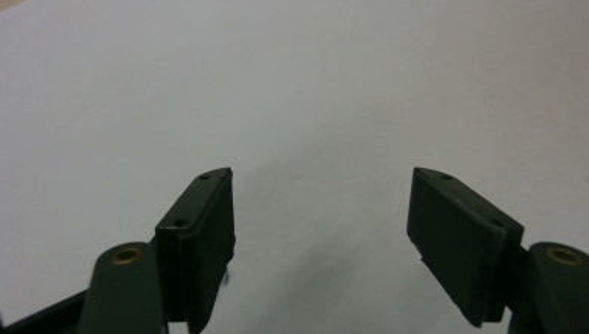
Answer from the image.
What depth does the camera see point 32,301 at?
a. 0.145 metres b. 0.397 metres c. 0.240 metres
a

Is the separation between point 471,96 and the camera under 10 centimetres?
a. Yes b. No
b

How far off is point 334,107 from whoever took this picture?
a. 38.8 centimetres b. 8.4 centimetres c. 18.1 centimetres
c

